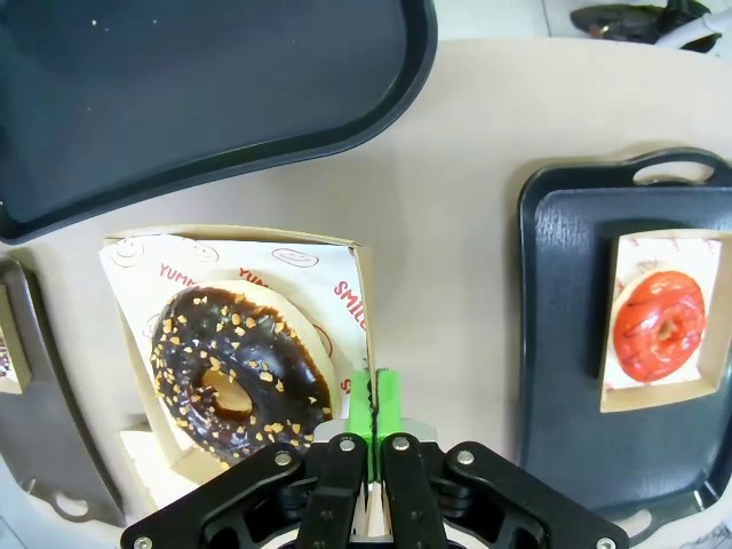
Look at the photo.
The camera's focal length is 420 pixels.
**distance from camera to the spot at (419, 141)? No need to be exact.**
29 cm

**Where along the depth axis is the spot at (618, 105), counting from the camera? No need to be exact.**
26 cm

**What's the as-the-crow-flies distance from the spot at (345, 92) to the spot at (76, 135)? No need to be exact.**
26 cm

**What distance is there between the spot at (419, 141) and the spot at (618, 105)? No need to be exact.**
16 cm

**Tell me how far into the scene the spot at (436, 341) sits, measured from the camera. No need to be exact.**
33 cm

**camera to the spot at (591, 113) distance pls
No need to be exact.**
27 cm

